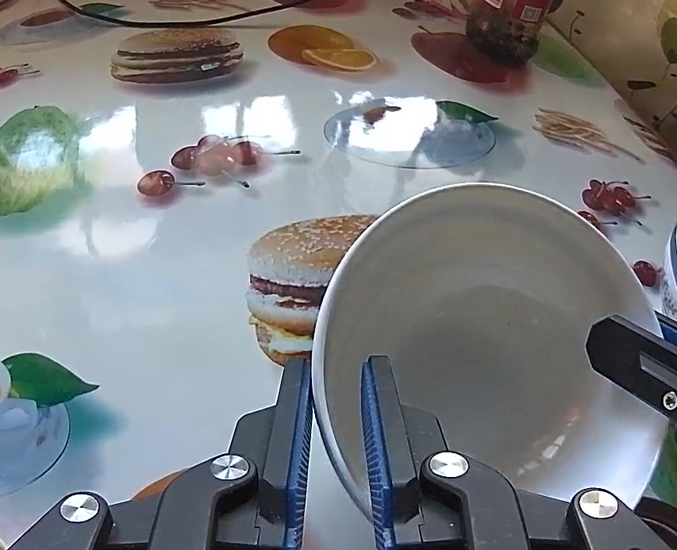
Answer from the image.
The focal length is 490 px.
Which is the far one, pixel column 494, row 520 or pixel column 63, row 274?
Pixel column 63, row 274 lies farther out.

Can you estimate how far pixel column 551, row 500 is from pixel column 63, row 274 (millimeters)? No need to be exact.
The distance is about 206 mm.

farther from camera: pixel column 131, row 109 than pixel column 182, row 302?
Yes.

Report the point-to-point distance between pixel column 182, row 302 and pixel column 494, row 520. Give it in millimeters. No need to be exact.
The distance is about 163 mm.

